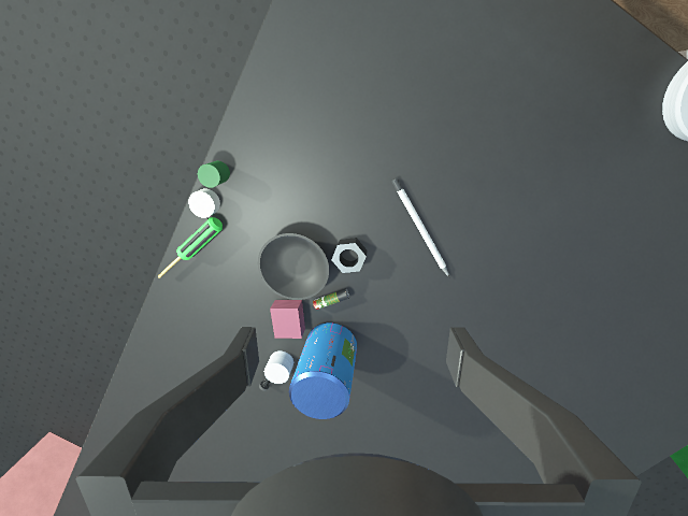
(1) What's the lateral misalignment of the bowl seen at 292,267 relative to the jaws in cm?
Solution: left 7.6cm
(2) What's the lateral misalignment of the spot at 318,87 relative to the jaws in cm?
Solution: left 3.5cm
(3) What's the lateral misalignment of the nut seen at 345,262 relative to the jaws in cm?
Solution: left 0.5cm
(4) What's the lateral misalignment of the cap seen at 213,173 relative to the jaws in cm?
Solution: left 16.0cm
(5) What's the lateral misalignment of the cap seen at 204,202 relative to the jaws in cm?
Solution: left 18.1cm
